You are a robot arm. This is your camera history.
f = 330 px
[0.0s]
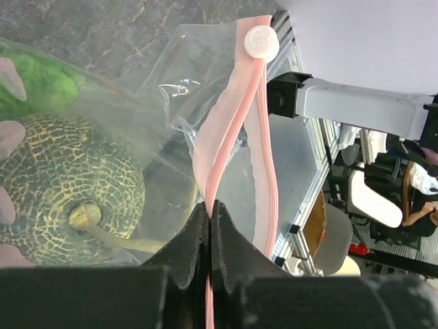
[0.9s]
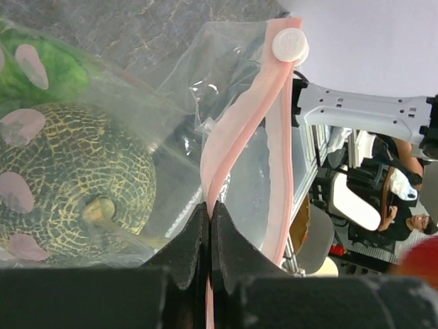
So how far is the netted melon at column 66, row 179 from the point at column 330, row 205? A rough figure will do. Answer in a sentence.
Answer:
The distance separating the netted melon at column 66, row 179 and the point at column 330, row 205 is roughly 3281 millimetres.
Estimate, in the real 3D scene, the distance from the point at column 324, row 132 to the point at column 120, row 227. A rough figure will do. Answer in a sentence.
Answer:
The point at column 324, row 132 and the point at column 120, row 227 are 1043 millimetres apart.
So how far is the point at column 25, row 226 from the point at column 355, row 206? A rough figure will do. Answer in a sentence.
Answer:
The real-world distance between the point at column 25, row 226 and the point at column 355, row 206 is approximately 3379 millimetres.
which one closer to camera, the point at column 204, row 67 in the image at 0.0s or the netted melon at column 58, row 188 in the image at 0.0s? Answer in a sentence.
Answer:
Of the point at column 204, row 67 in the image at 0.0s and the netted melon at column 58, row 188 in the image at 0.0s, nearest the camera position is the netted melon at column 58, row 188 in the image at 0.0s.
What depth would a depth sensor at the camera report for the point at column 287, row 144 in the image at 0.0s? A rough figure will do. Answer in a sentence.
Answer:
The point at column 287, row 144 in the image at 0.0s is at a depth of 886 millimetres.
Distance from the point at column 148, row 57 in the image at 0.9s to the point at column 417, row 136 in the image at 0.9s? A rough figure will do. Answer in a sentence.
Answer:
distance from the point at column 417, row 136 in the image at 0.9s to the point at column 148, row 57 in the image at 0.9s is roughly 407 millimetres
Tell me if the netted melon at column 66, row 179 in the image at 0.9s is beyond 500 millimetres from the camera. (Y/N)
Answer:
N
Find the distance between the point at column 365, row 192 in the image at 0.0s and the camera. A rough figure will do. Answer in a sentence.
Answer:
The distance between the lens and the point at column 365, row 192 in the image at 0.0s is 3155 millimetres.
